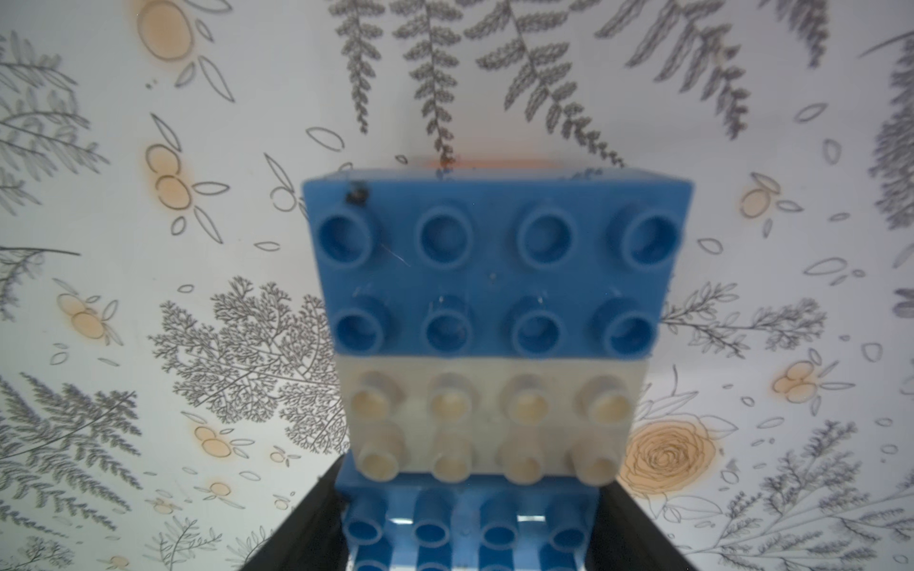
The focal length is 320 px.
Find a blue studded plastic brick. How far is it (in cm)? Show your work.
Location: (474, 538)
Endpoints: (346, 510), (589, 538)
Apparent size = √((589 − 346)² + (538 − 510)²) = 245 px
True size ≈ 5.9 cm
Distance from the camera = focal length × true size ÷ apparent size = 320 × 5.9 ÷ 245 = 7.7 cm
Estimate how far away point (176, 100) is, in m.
0.08
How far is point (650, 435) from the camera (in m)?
0.12
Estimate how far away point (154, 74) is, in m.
0.08
